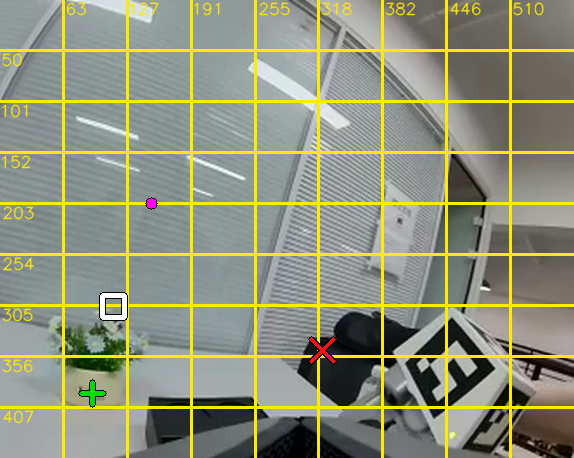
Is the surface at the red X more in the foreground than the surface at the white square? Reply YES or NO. NO.
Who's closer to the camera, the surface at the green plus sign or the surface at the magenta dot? The surface at the green plus sign.
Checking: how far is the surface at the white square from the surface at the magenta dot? 37.1 cm.
